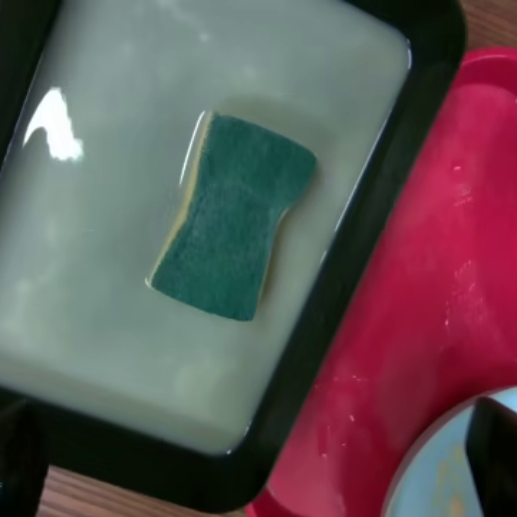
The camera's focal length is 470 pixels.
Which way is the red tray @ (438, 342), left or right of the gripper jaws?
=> right
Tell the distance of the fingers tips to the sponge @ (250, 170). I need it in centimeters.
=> 14.2 cm
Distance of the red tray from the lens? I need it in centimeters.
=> 27.3 cm
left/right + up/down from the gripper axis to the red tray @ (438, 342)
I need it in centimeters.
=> right: 10.7 cm / down: 9.2 cm
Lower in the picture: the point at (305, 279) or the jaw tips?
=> the jaw tips
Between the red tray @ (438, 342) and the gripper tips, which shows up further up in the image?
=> the red tray @ (438, 342)
